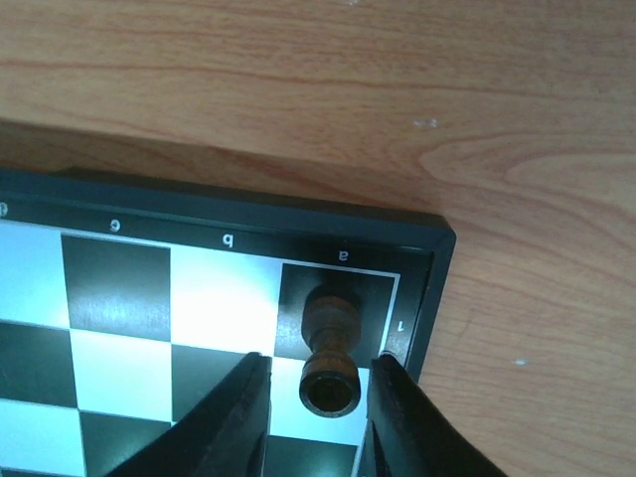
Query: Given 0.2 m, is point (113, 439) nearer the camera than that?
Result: Yes
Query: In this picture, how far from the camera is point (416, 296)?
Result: 0.110 m
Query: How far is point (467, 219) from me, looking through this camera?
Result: 0.119 m
